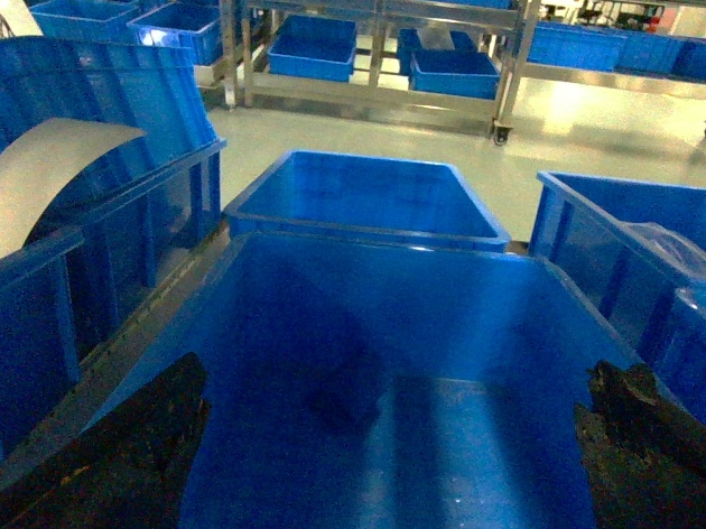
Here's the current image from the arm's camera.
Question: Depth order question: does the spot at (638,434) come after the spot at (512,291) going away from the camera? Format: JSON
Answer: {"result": false}

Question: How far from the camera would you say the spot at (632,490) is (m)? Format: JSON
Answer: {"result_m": 0.078}

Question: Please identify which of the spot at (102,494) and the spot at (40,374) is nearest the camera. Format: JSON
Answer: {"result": "spot at (102,494)"}

